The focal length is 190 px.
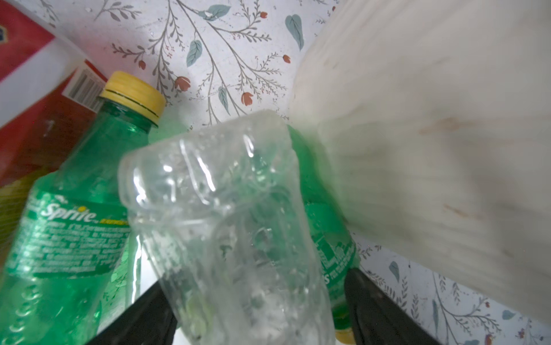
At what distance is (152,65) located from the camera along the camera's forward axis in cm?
15.1

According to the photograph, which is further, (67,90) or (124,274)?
(124,274)

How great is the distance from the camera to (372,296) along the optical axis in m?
0.077

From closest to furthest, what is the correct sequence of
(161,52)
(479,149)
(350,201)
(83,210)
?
(479,149) → (83,210) → (350,201) → (161,52)

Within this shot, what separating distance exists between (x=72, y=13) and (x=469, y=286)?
282 millimetres

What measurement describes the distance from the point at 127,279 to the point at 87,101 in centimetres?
11.6

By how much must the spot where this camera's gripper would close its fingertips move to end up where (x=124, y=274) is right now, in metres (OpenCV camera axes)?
(-0.101, 0.021, 0.046)

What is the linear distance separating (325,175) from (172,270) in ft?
0.338

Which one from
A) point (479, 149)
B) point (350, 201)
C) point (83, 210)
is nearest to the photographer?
point (479, 149)

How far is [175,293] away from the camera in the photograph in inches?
3.07

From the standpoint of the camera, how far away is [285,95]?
0.598ft

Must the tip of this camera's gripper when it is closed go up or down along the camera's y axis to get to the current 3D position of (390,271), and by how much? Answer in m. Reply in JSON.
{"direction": "down", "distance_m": 0.054}

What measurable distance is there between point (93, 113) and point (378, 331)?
171mm

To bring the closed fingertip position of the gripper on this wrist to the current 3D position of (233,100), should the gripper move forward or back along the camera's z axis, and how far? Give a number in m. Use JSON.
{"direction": "forward", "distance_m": 0.074}

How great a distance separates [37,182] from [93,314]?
73 millimetres

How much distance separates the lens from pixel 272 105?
0.178 metres

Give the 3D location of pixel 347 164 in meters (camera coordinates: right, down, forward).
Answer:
(0.046, -0.002, 0.108)

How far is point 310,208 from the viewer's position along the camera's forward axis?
121 mm

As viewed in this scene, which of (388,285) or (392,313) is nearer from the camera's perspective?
(392,313)

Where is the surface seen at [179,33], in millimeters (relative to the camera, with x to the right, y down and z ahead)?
(-70, -103, 157)

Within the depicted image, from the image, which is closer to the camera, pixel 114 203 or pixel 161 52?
pixel 114 203

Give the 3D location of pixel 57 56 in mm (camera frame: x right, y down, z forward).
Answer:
(-95, -48, 88)

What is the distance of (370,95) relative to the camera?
0.083 m

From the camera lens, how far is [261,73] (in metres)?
0.176

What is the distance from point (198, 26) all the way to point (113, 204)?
14.6 centimetres

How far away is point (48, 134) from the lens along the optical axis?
94 mm

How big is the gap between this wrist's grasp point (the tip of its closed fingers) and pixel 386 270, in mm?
181
